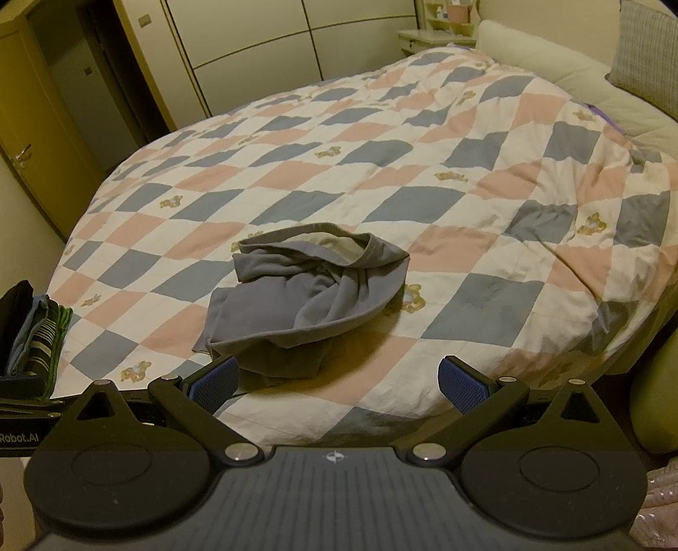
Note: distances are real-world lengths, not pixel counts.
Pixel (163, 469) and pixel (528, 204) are 702 mm apart.
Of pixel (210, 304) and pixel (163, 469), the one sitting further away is pixel (210, 304).
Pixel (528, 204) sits 556 mm from the camera.
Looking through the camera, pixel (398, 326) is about 463 mm away.
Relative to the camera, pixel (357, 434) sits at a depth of 397 mm.
